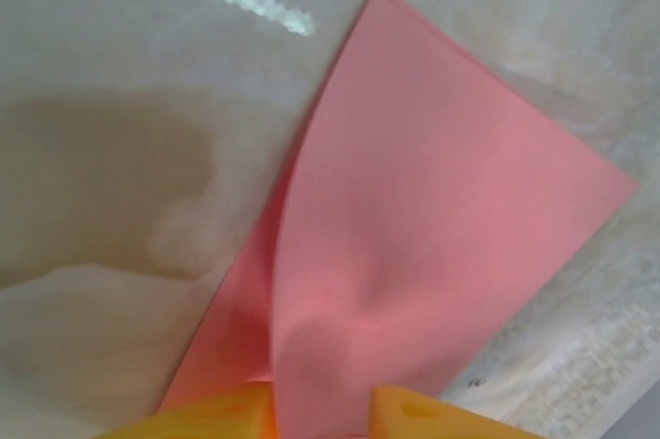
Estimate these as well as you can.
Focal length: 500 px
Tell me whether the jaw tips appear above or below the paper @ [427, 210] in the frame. Below
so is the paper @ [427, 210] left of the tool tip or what No
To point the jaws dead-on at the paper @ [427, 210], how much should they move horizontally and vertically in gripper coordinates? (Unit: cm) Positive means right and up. (2.0, 3.3)
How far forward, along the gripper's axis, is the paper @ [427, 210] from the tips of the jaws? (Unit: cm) 1.7
